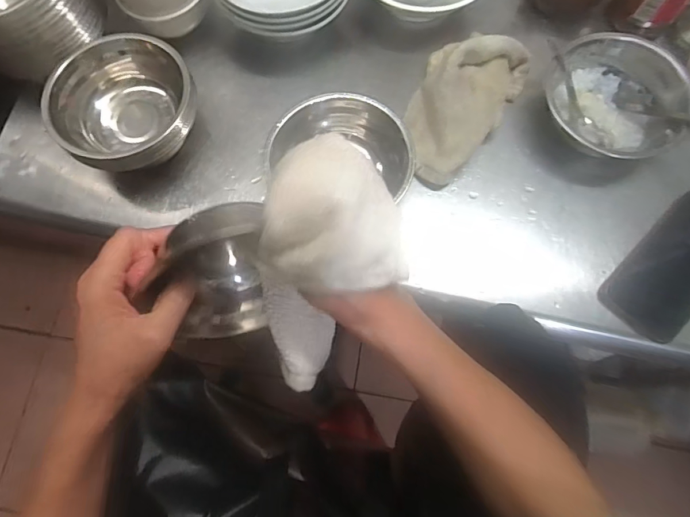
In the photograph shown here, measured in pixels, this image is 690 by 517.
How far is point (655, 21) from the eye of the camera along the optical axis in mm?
538

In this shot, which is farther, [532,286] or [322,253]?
[532,286]

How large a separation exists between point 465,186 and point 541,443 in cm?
27.6

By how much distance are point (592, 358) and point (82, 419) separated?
975 millimetres

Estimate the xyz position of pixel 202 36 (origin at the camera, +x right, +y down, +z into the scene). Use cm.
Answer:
(-18.5, -28.6, 55.1)

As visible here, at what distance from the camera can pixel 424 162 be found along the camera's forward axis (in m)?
0.485

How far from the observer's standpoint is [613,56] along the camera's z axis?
50.3 centimetres

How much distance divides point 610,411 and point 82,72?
1054 millimetres

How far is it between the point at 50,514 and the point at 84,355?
117 mm

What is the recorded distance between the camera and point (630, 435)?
0.864m

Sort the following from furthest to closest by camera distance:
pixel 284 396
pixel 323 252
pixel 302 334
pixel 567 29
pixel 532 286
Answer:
pixel 284 396, pixel 567 29, pixel 532 286, pixel 302 334, pixel 323 252

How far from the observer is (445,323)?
17.66 inches

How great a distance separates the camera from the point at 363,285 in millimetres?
267

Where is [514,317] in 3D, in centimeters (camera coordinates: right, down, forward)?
(16.7, 5.8, 44.0)

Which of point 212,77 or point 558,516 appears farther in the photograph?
point 212,77

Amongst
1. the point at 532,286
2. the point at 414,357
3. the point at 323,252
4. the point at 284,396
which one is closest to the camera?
the point at 323,252

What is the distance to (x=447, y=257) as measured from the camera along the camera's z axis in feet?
1.531

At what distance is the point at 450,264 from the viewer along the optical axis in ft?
1.528

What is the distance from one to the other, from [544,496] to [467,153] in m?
0.325

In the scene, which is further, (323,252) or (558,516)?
(558,516)

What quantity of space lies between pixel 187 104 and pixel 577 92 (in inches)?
16.87

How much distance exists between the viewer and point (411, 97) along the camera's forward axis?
0.503 meters

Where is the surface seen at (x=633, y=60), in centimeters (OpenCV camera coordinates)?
(32.5, -22.5, 50.9)
